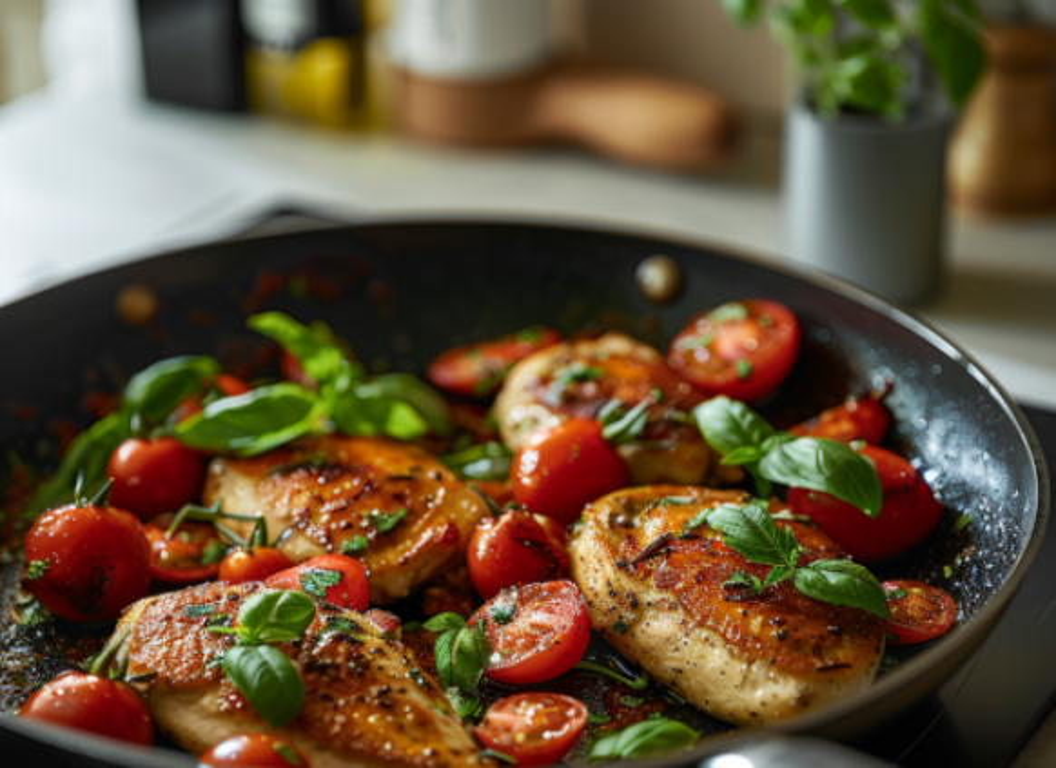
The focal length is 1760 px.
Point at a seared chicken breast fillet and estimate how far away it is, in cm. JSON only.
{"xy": [715, 616], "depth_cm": 57.6}
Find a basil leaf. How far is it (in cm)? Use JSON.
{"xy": [253, 420], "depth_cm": 66.5}
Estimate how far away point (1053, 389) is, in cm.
77.5
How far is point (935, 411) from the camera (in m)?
0.654
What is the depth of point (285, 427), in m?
0.669
